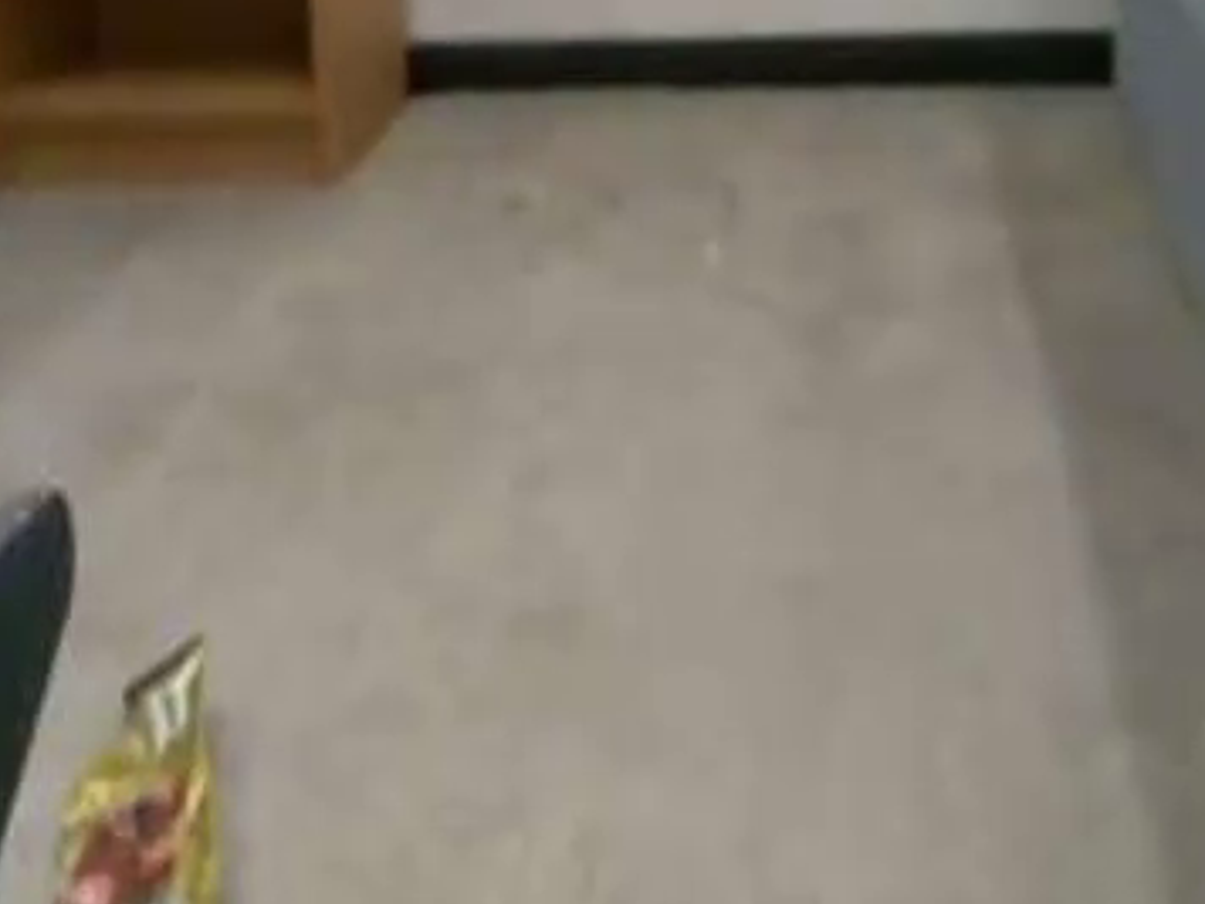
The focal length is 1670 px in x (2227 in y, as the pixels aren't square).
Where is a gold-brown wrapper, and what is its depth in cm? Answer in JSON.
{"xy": [140, 841], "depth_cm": 75.8}
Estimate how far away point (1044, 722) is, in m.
0.83
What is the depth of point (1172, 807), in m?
0.77
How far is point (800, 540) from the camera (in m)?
1.01
